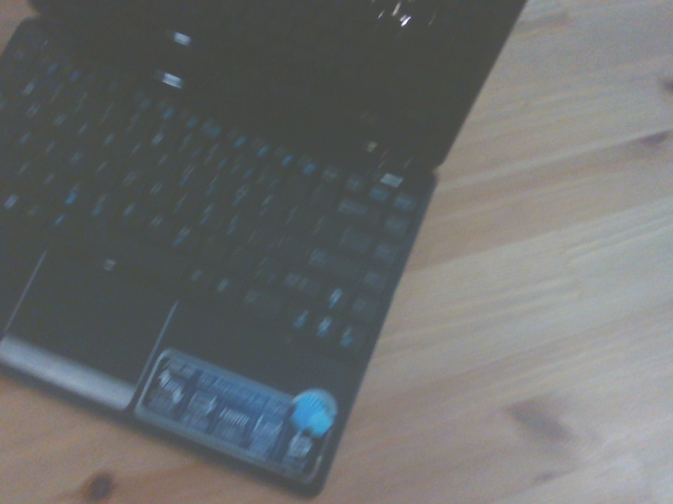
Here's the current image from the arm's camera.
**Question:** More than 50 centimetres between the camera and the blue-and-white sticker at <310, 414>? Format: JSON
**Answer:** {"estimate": false}

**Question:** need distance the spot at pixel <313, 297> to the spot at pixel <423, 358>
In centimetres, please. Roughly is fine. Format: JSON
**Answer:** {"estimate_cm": 8}

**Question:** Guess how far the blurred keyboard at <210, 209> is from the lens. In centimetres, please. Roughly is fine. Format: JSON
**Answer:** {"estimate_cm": 40}

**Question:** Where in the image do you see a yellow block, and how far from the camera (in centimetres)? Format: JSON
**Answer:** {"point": null, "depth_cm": null}

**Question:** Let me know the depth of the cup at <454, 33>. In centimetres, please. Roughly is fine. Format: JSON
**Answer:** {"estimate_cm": null}

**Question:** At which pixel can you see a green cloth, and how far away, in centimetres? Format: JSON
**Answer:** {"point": null, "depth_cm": null}

